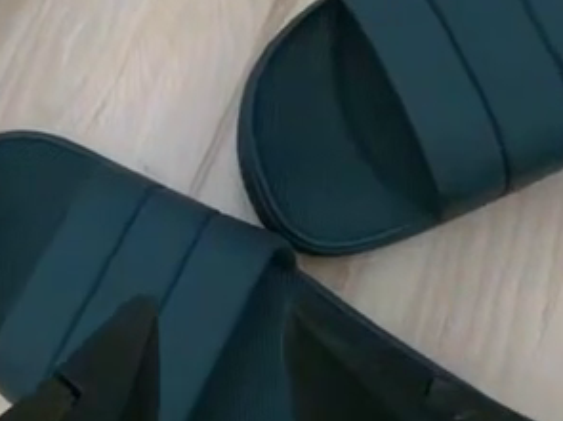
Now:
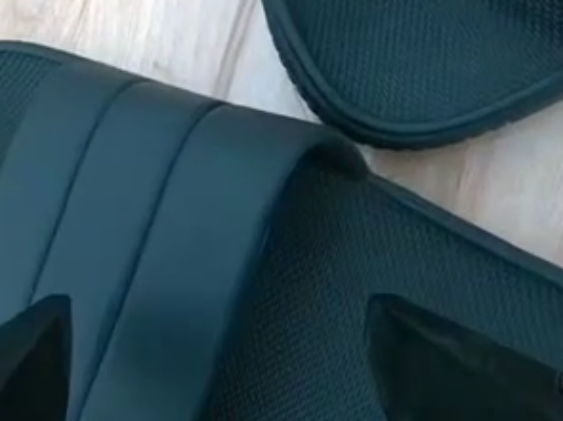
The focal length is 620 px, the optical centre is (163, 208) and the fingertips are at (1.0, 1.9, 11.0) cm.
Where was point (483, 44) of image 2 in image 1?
[369, 199]
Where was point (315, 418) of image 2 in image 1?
out of view
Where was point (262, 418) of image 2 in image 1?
out of view
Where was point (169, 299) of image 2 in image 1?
[176, 349]
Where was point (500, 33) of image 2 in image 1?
[379, 194]
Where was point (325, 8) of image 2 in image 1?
[280, 158]
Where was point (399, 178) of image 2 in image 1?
[314, 275]
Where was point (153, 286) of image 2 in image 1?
[167, 340]
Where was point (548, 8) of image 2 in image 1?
[406, 184]
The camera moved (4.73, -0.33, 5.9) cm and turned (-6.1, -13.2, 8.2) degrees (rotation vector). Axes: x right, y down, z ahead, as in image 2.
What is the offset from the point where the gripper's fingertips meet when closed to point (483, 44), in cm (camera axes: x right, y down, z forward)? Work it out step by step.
In image 1: (369, 199)
Lens distortion: small
Corrected for the turn = (369, 199) rotated by (6.1, 13.2, -8.2) degrees = (538, 84)
Parallax in x = 538 − 483 = 55 px
Pixels from centre = 538 − 163 = 375 px
Depth = (focal length × move right − pixels from centre × move ahead) ÷ parallax = (620 × 4.73 − 375 × 5.9) ÷ 55 = (2932.6 − 2212.5) ÷ 55 = 720.1 ÷ 55 = 13.1 cm
Right of the camera = (x − centre x) × depth ÷ focal length = (483 − 163) × 13.1 ÷ 620 = 6.8 cm
Down from the camera = (y − centre y) × depth ÷ focal length = (44 − 208) × 13.1 ÷ 620 = -3.5 cm
Offset = (right, down, depth) − fingertips = (6.8, -3.5, 13.1) − (1.0, 1.9, 11.0) = (5.8, -5.4, 2.1) cm
Would the fingertips close on that exact spot? no
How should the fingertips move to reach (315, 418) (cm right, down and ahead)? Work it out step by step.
In image 1: out of view, so can't triangulate
Depth by eye ≈ 13.4 cm
Right of the camera = (x − centre x) × depth ÷ focal length = (315 − 163) × 13.4 ÷ 620 = 3.3 cm
Down from the camera = (y − centre y) × depth ÷ focal length = (418 − 208) × 13.4 ÷ 620 = 4.5 cm
Offset = (right, down, depth) − fingertips = (3.3, 4.5, 13.4) − (1.0, 1.9, 11.0) = (2.3, 2.6, 2.4) cm
Would the fingertips close on that exact spot? no
